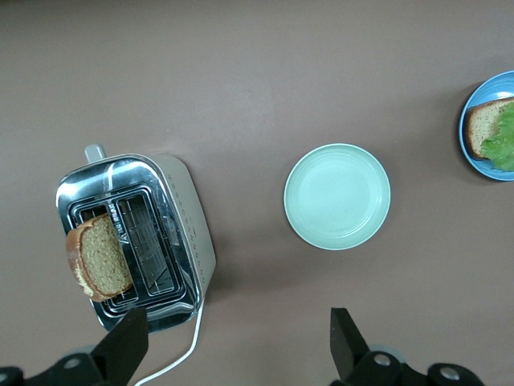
Which side of the toaster do I put my fingers on to slide it farther from the gripper, left or right, in the camera view? -> Right
Which image direction, left or right, takes a centred tool away from the toaster? -> Right
